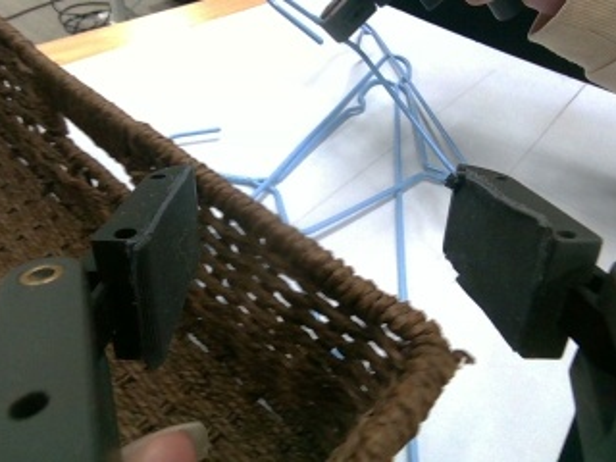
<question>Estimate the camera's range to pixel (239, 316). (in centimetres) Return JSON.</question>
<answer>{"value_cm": 17.8}</answer>
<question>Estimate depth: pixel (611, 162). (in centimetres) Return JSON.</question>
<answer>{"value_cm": 40.6}</answer>
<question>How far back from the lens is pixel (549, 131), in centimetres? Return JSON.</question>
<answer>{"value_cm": 43.0}</answer>
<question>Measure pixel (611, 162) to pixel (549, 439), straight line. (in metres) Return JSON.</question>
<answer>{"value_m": 0.303}</answer>
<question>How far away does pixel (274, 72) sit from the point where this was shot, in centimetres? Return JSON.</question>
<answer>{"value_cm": 44.2}</answer>
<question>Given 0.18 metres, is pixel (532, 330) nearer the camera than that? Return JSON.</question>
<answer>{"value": true}</answer>
